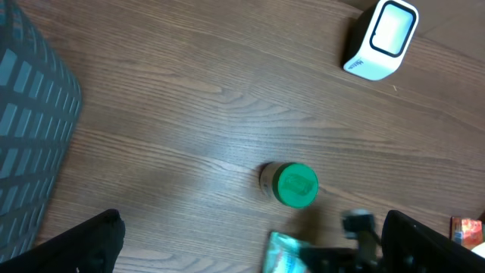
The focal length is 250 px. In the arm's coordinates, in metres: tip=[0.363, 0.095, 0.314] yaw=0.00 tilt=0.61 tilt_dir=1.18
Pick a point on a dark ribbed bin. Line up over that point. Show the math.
Dark ribbed bin: pixel (41, 103)
Where the gripper would land: (192, 176)
Error right in the picture ≈ -0.164 m
Error up in the picture ≈ 0.082 m
Picture right, in the arm's axes = (cos(yaw), sin(yaw)) = (cos(0.00), sin(0.00)) = (1.000, 0.000)
Picture up, in the arm's axes = (-sin(yaw), cos(yaw)) = (0.000, 1.000)
Move = error right * picture right + error up * picture up = -0.164 * (1.000, 0.000) + 0.082 * (0.000, 1.000) = (-0.164, 0.082) m
Goal = tip + move = (0.363, 0.095) + (-0.164, 0.082) = (0.199, 0.177) m
Distance to move = sqrt((-0.164)^2 + 0.082^2) = 0.183 m
Lined up before the move (within 0.02 m)? 0.183 >= 0.02, so no
